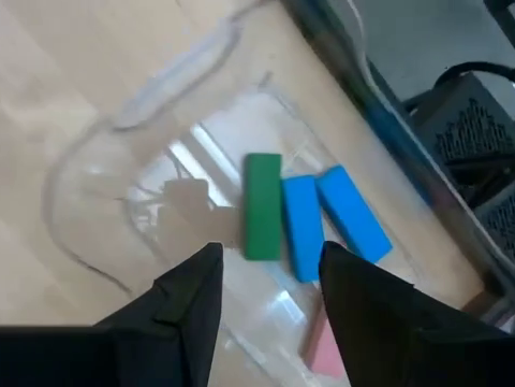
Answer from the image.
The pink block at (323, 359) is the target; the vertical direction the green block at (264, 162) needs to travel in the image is down.
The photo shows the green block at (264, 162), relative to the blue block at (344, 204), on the left.
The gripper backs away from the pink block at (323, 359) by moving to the left.
